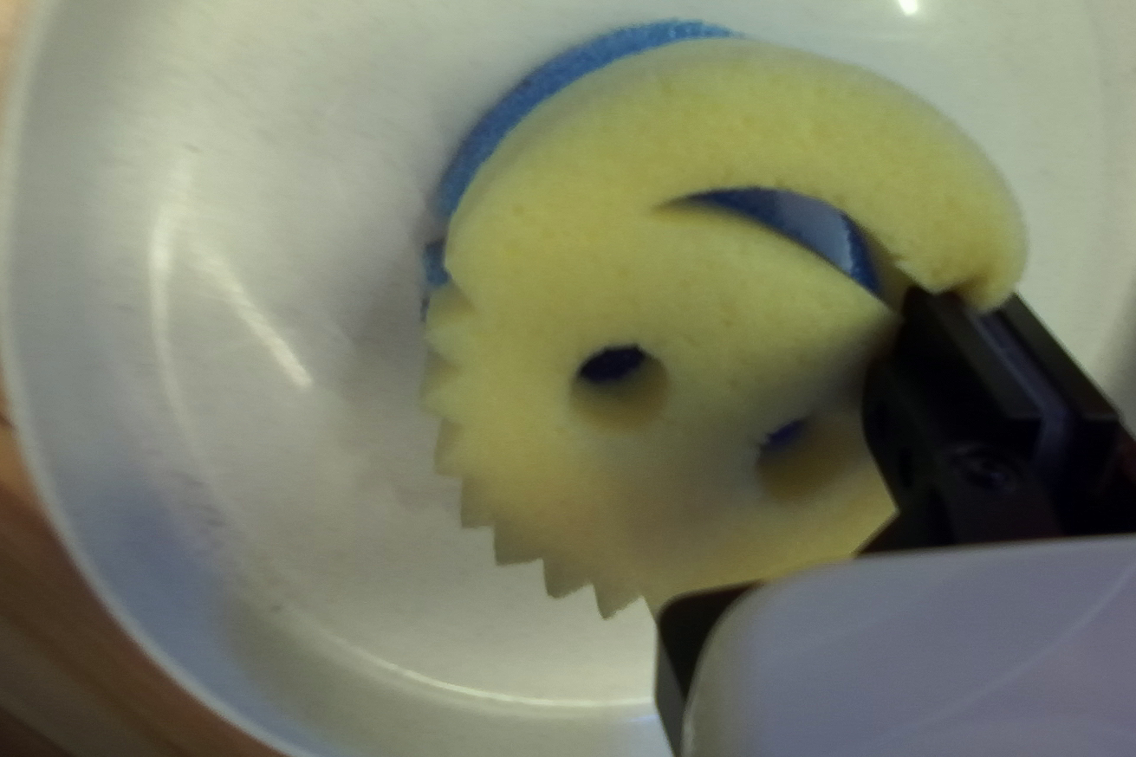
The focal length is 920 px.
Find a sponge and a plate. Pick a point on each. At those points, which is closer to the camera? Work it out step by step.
Sponge: at (726, 255), depth ~ 13.8 cm
Plate: at (327, 567), depth ~ 18.6 cm
Depths: 13.8 < 18.6
Closer to the camera: sponge
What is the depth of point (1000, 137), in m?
0.19
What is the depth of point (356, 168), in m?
0.16
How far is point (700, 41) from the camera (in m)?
0.13
